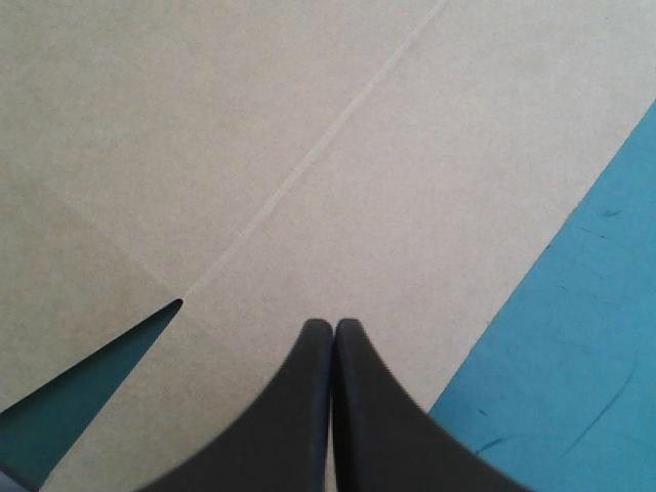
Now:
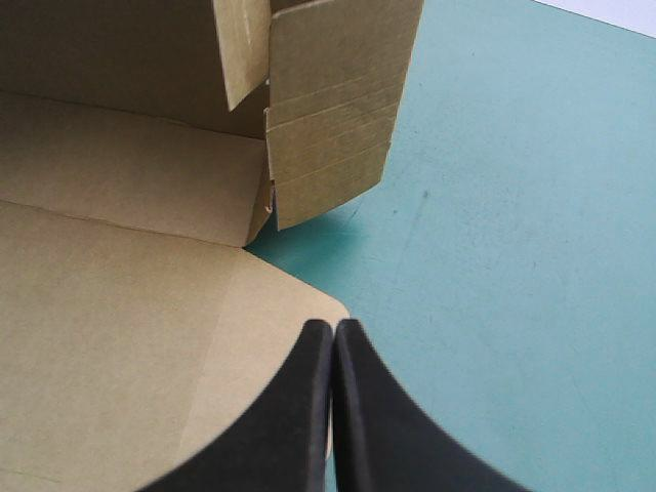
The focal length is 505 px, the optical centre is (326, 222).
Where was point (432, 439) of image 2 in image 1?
on the gripper
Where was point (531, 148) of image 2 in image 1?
out of view
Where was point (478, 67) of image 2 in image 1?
out of view
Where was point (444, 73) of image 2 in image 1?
out of view
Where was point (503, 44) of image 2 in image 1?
out of view
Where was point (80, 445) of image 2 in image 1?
[126, 220]
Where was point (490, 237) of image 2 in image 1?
out of view
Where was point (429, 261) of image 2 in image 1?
out of view
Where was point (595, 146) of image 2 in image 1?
out of view
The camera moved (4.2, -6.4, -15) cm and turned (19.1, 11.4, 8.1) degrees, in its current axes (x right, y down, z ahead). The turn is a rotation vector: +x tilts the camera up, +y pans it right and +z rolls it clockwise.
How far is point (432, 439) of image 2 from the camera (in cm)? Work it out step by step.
Same point in image 1: it moves with the camera, so can't triangulate
Depth: about 7.3 cm
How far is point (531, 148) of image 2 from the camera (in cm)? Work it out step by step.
Same point in image 1: out of view, so can't triangulate
Depth: about 51.8 cm
